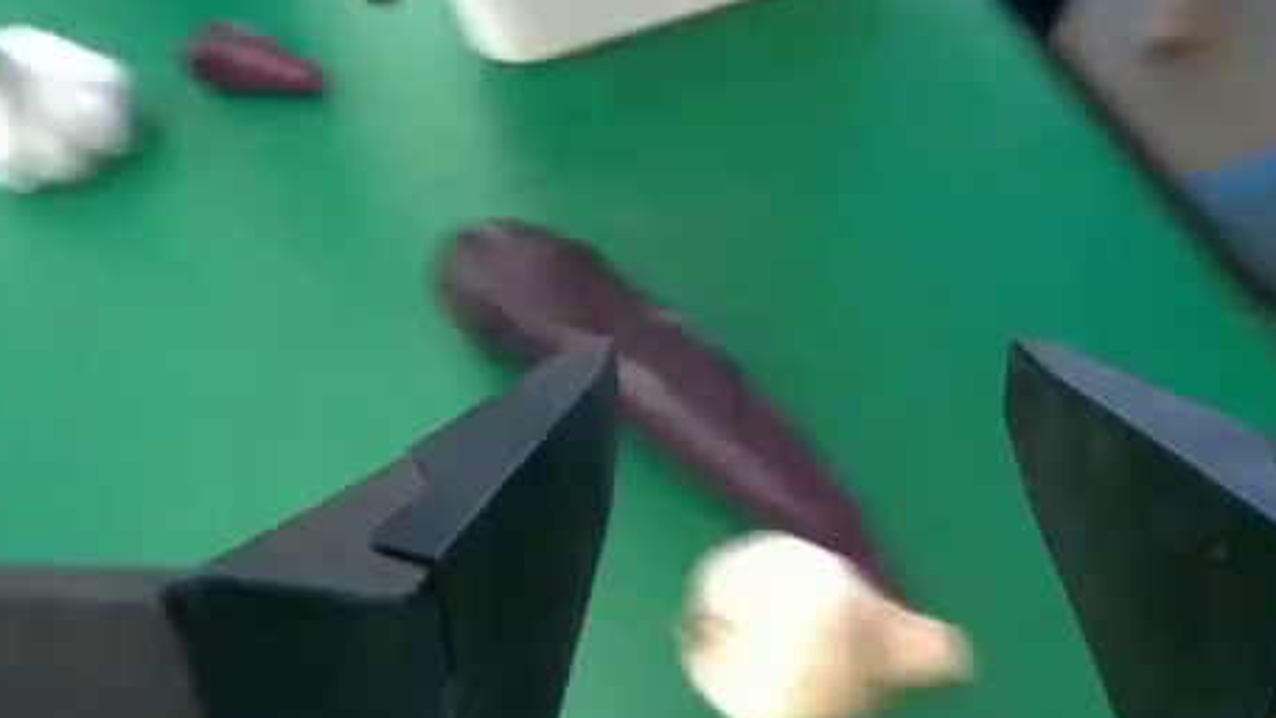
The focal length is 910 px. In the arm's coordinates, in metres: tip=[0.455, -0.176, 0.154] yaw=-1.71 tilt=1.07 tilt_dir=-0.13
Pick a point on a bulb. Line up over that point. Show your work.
Bulb: at (811, 626)
Spot straight below the gripper: (793, 666)
Gap right in the picture ≈ 0.005 m
Gap up in the picture ≈ 0.008 m
Picture right, in the arm's axes = (cos(yaw), sin(yaw)) = (cos(-1.71), sin(-1.71)) = (-0.139, -0.990)
Picture up, in the arm's axes = (-sin(yaw), cos(yaw)) = (0.990, -0.139)
Move = gap right * picture right + gap up * picture up = 0.005 * (-0.139, -0.990) + 0.008 * (0.990, -0.139) = (0.007, -0.006) m
Goal = tip + move = (0.455, -0.176) + (0.007, -0.006) = (0.462, -0.182) m
Distance to move = sqrt(0.007^2 + (-0.006)^2) = 0.009 m
Lined up before the move (within 0.02 m)? 0.009 < 0.02, so yes
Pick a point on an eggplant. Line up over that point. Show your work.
Eggplant: at (674, 391)
Spot straight below the gripper: (793, 666)
Gap right in the picture ≈ -0.028 m
Gap up in the picture ≈ 0.071 m
Picture right, in the arm's axes = (cos(yaw), sin(yaw)) = (cos(-1.71), sin(-1.71)) = (-0.139, -0.990)
Picture up, in the arm's axes = (-sin(yaw), cos(yaw)) = (0.990, -0.139)
Move = gap right * picture right + gap up * picture up = -0.028 * (-0.139, -0.990) + 0.071 * (0.990, -0.139) = (0.074, 0.018) m
Goal = tip + move = (0.455, -0.176) + (0.074, 0.018) = (0.529, -0.158) m
Distance to move = sqrt(0.074^2 + 0.018^2) = 0.076 m
Lined up before the move (within 0.02 m)? 0.076 >= 0.02, so no
